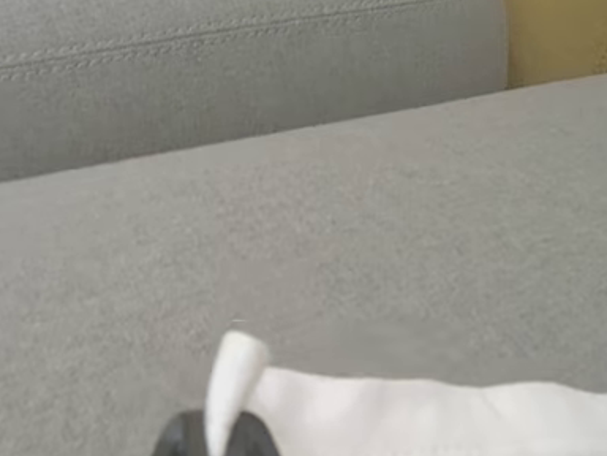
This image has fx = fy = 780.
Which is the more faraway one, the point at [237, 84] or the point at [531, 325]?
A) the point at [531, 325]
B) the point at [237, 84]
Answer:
B) the point at [237, 84]
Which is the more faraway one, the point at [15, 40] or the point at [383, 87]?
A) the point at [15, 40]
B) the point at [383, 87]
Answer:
B) the point at [383, 87]
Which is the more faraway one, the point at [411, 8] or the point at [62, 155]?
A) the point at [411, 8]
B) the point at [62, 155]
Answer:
A) the point at [411, 8]
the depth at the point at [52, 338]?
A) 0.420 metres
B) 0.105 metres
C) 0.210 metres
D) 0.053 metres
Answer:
C) 0.210 metres
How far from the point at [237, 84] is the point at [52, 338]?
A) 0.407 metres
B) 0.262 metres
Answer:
B) 0.262 metres
